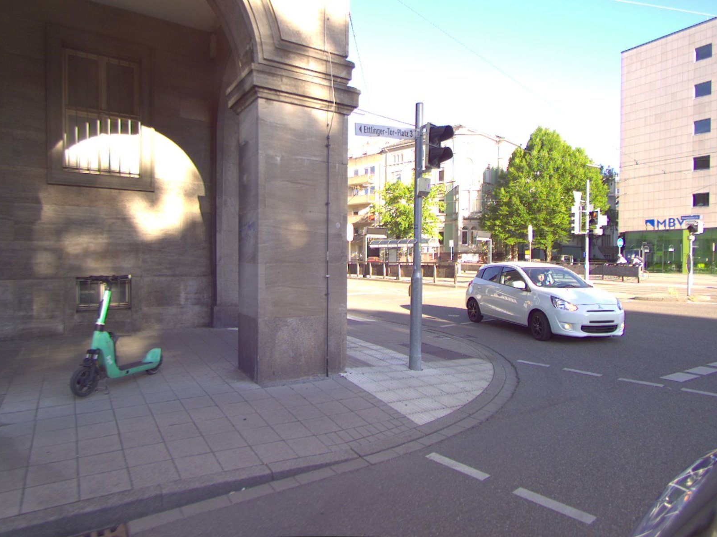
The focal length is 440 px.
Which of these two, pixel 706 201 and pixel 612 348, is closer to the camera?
pixel 612 348

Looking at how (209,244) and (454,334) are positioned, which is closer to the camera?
(209,244)

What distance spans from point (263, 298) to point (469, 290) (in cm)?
775

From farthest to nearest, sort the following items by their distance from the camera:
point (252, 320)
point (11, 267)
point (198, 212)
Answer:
point (198, 212), point (11, 267), point (252, 320)

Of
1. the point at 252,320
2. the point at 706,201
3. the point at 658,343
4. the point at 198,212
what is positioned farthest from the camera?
the point at 706,201

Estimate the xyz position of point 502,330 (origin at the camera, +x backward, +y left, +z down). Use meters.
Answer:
(-9.90, -3.10, 1.29)

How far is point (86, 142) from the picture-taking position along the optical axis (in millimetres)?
6869

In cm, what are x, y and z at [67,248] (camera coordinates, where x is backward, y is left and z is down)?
(-670, 459, -31)

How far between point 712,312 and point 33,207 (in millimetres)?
15341

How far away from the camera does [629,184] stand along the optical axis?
160 ft

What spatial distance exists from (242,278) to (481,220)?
162 feet

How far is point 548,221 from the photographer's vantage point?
5267 cm

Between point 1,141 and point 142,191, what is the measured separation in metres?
2.03

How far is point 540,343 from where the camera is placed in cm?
842

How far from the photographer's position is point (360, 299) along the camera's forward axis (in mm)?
16133

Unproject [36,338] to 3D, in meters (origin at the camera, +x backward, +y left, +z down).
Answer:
(-6.42, 4.88, 1.03)

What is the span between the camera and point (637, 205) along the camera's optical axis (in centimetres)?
4818

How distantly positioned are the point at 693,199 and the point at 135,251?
5139 cm

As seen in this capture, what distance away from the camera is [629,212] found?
48774 mm

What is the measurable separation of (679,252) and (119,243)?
5272cm

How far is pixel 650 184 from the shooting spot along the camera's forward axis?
4720 centimetres

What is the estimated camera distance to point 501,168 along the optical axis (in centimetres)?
5845
